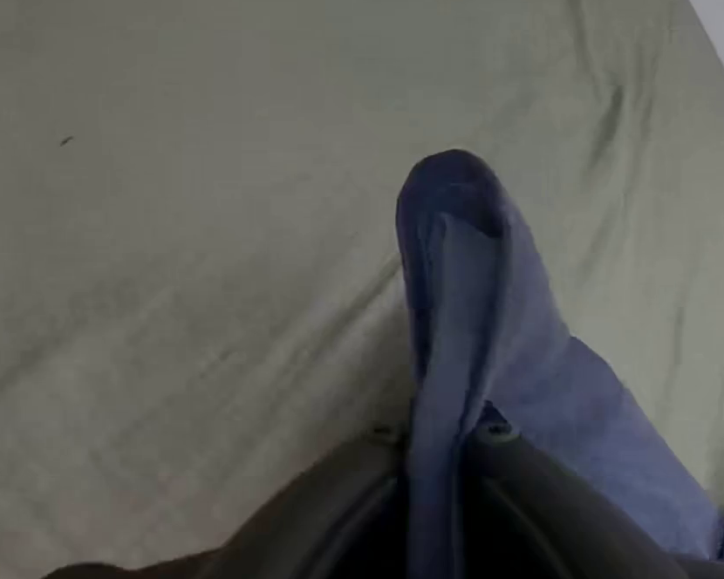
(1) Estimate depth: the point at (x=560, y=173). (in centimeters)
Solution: 27.9
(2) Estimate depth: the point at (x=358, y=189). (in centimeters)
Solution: 19.0
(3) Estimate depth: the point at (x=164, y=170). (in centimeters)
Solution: 14.7
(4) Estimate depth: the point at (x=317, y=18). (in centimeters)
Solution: 18.9
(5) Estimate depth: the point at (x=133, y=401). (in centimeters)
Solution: 13.3
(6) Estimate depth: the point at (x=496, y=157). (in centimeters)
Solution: 24.4
